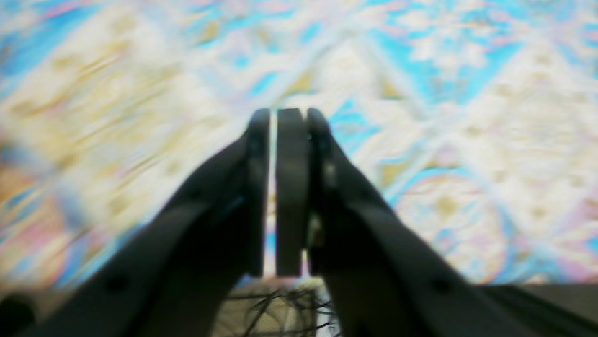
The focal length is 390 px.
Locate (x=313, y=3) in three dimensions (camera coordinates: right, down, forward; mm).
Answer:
(8, -92, 216)

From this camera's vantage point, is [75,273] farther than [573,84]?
No

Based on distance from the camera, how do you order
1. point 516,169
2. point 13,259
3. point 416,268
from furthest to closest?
point 516,169
point 13,259
point 416,268

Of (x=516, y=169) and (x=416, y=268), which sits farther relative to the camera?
(x=516, y=169)

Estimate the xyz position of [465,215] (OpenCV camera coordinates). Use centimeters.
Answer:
(9.9, 2.8, 23.7)

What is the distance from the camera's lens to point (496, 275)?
24.0 cm

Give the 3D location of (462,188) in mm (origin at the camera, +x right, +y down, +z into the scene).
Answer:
(98, 12, 236)

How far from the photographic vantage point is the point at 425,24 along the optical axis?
22.9cm

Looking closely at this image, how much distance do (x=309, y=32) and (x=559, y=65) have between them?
0.518 ft

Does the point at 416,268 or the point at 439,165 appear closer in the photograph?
the point at 416,268

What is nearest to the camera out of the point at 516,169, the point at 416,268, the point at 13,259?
the point at 416,268

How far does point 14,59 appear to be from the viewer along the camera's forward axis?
0.19m

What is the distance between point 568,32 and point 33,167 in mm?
319

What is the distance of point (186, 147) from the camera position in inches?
8.17

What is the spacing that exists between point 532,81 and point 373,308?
225 millimetres

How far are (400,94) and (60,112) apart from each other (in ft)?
0.61

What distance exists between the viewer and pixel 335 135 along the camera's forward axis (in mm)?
222

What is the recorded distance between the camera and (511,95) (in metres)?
0.24

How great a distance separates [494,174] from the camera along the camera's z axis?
0.785 feet

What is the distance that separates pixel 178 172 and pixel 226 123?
37mm

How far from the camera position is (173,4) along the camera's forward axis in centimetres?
20.3

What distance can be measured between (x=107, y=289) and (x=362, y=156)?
178 millimetres

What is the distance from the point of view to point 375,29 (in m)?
0.22
